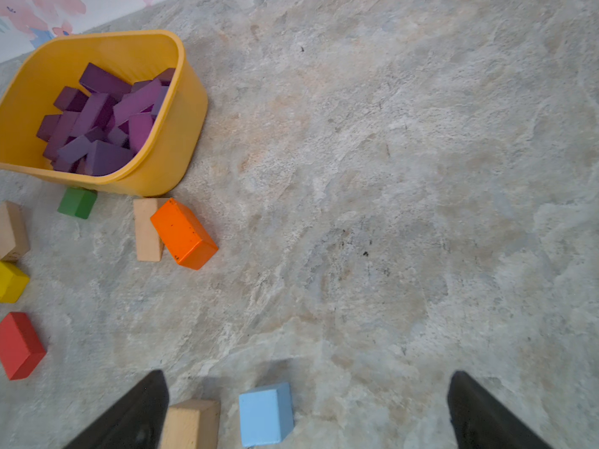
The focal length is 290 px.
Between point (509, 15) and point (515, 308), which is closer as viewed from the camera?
point (515, 308)

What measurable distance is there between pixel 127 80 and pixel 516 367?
515 mm

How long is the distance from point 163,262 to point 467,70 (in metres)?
0.375

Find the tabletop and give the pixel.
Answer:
(498, 190)

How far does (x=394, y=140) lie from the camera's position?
288 mm

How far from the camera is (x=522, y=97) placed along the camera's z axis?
264 mm

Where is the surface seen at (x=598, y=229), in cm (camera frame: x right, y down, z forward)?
(23.9, 0.4, 21.6)

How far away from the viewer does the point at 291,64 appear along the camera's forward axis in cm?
35.6

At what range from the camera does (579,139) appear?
239mm

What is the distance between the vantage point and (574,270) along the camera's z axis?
21.3cm

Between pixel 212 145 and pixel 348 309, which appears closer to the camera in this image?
pixel 348 309

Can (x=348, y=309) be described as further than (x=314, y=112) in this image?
No

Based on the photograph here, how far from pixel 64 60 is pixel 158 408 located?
465 millimetres

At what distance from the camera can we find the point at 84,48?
367 millimetres

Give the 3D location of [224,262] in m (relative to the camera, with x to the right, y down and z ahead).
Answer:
(-0.076, 0.037, 0.300)

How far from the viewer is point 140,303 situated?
315 mm

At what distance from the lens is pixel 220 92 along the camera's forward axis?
1.228ft

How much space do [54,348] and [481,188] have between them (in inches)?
18.46
